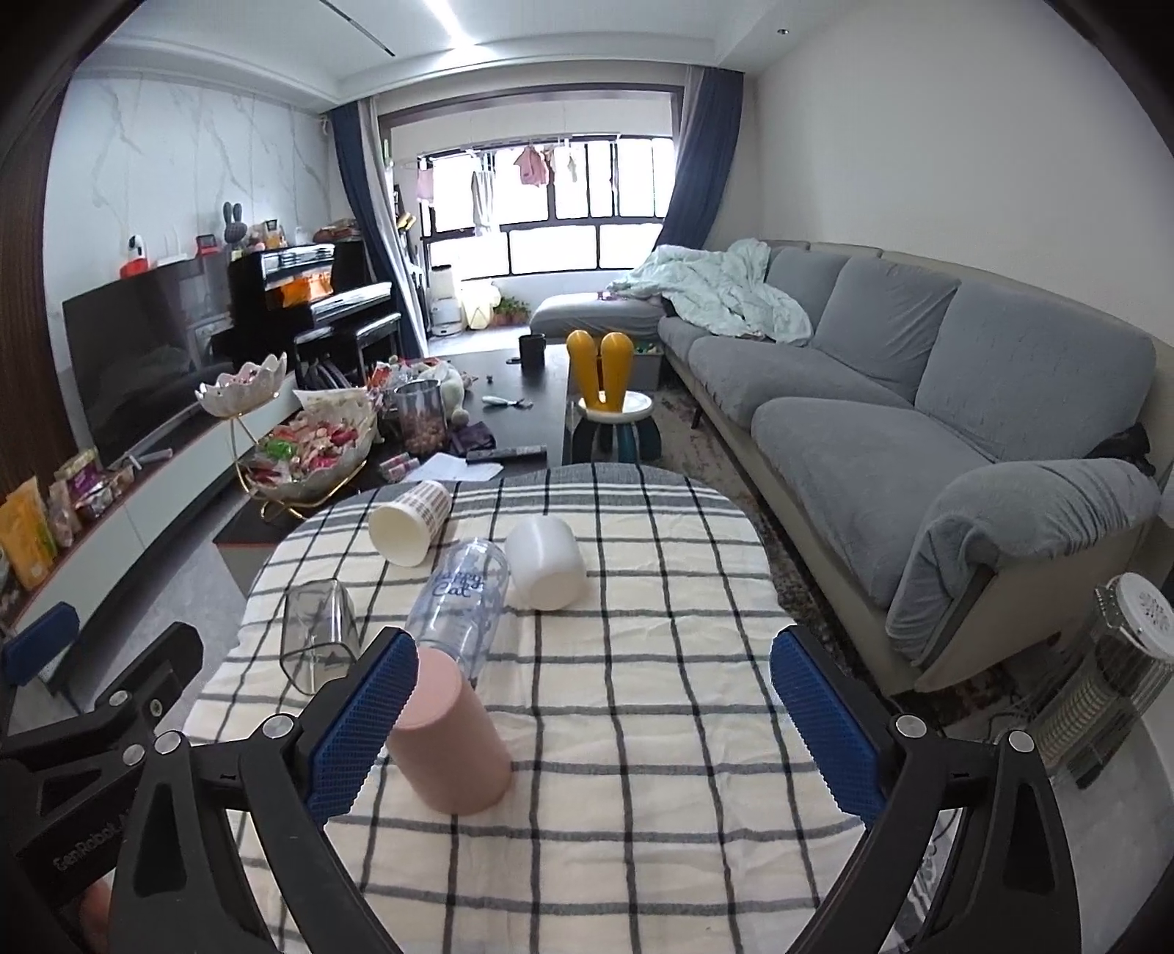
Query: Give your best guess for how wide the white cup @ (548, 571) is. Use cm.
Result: Just about 6.6 cm.
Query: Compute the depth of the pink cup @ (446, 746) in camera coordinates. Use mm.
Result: The pink cup @ (446, 746) sits about 210 mm away.
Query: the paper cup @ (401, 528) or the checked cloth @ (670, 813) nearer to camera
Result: The checked cloth.
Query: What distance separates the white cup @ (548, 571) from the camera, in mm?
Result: Maybe 387 mm.
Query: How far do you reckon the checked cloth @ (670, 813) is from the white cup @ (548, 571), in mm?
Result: roughly 222 mm
